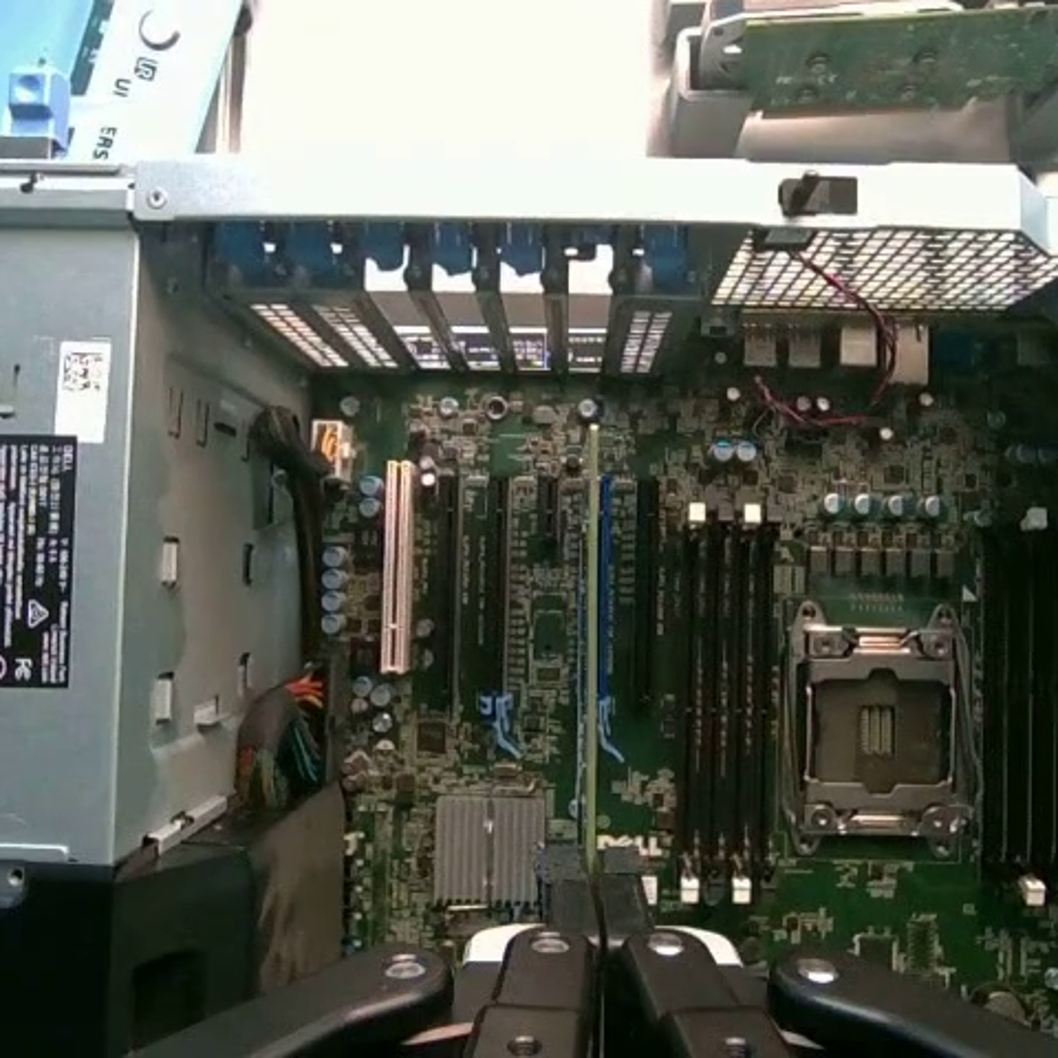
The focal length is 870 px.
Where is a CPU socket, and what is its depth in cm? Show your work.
Position in the image: (876, 739)
Edge pixels: (878, 835), (881, 628)
Size in the image = √((881 − 878)² + (835 − 628)²) = 207 px
Physical size ≈ 8.4 cm
Distance from the camera = focal length × physical size ÷ size in the image = 870 × 8.4 ÷ 207 = 35.3 cm
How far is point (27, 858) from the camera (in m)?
0.215
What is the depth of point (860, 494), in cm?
35.4
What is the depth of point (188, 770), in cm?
25.8
